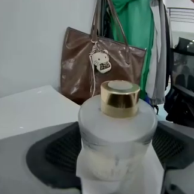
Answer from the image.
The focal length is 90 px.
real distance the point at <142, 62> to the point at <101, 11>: 30.5 cm
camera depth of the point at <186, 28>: 200.7 cm
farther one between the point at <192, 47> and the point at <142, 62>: the point at <192, 47>
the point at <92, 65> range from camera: 29.2 cm
